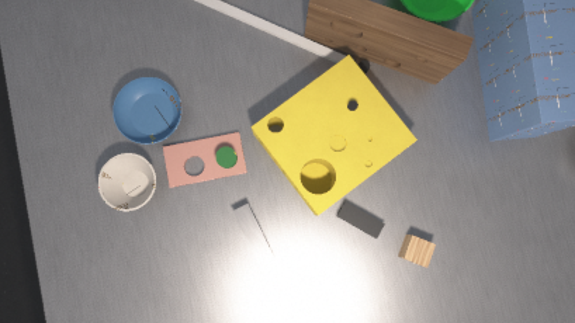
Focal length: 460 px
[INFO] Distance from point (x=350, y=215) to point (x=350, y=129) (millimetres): 125
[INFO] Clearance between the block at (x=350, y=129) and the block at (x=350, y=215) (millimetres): 10
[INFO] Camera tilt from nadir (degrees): 7
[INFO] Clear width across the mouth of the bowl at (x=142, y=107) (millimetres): 96
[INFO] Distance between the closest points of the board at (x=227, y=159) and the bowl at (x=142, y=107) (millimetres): 12
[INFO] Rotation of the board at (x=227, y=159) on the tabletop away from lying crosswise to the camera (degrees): 11
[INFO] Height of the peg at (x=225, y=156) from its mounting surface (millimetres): 17
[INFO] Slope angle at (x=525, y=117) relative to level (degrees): 90
